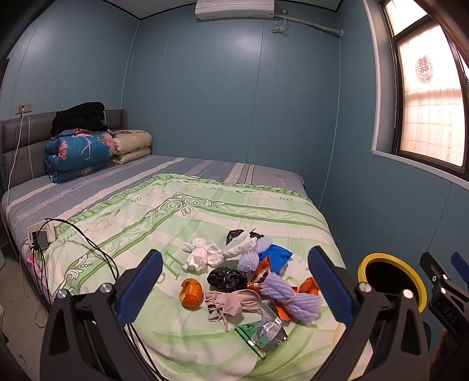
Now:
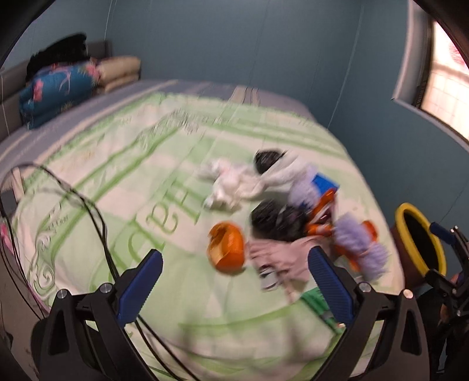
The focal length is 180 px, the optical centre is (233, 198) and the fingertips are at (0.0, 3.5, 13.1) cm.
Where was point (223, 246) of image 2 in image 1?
[187, 291]
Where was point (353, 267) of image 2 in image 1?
[279, 311]
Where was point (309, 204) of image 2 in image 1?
[250, 268]
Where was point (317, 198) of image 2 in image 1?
[255, 264]
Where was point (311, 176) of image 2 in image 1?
[263, 248]
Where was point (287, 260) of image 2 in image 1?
[223, 302]
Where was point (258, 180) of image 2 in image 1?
[220, 253]
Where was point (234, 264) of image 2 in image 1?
[193, 303]
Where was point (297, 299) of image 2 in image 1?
[231, 329]
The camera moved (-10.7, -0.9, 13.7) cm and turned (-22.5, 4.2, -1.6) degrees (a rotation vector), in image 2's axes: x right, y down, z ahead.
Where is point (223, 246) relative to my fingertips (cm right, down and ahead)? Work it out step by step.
Same point in image 1: (187, 291)
Lens distortion: too large to triangulate
Depth ~ 20.9 cm
Right of the camera = (x - centre x) * depth / focal length = (223 - 233) * 20.9 / 180 = -1.2 cm
Down from the camera = (y - centre y) * depth / focal length = (246 - 198) * 20.9 / 180 = 5.6 cm
From the fingertips = (right, down, depth) - fingertips = (-1.2, 5.6, 20.9) - (0.0, 3.5, 13.1) = (-1.2, 2.1, 7.8) cm
Between the fingers? no
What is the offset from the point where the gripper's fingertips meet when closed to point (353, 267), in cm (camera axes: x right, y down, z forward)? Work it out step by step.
Same point in image 1: (279, 311)
Lens distortion: too large to triangulate
Depth ~ 19.3 cm
Right of the camera ~ 16.3 cm
Down from the camera ~ 9.4 cm
From the fingertips = (right, down, depth) - fingertips = (16.3, 9.4, 19.3) - (0.0, 3.5, 13.1) = (16.3, 5.9, 6.2) cm
Between the fingers? no
